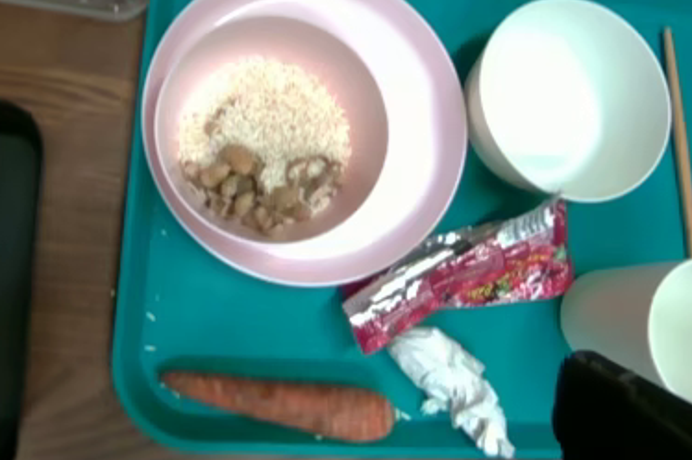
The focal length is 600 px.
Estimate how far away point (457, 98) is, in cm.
35.9
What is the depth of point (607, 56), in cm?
36.3
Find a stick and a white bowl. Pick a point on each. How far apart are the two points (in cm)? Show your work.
Stick: pixel (668, 45), depth ≈ 40.7 cm
White bowl: pixel (567, 85), depth ≈ 38.6 cm
Gap across the image ≈ 8.7 cm
Depth gap = 40.7 − 38.6 = 2.1 cm
Total distance = √(gap across the image² + depth gap²) = √(8.7² + 2.1²) = 8.9 cm
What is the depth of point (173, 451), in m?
0.322
